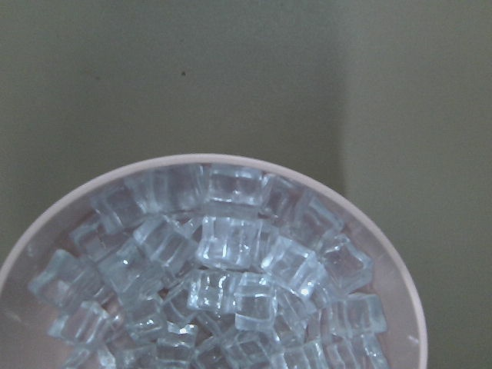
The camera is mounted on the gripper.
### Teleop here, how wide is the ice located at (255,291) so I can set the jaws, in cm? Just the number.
2.3

